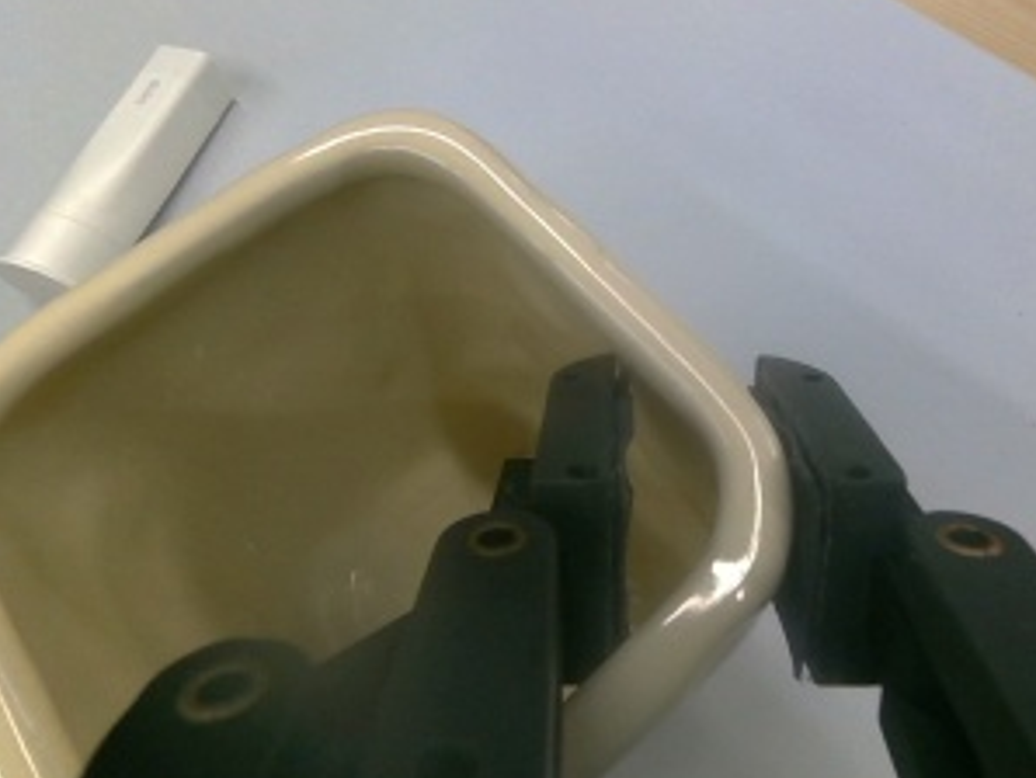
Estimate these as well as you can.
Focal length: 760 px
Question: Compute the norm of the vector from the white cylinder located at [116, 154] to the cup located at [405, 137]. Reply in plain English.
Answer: Roughly 16.3 cm in a straight line.

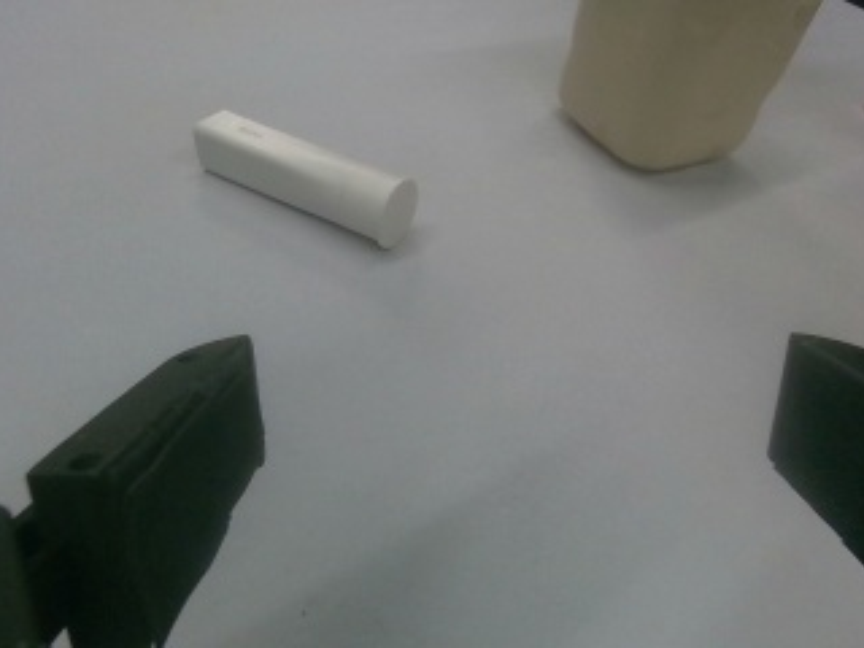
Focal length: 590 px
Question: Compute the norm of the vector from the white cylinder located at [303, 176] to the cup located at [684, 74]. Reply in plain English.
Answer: Roughly 15.9 cm in a straight line.

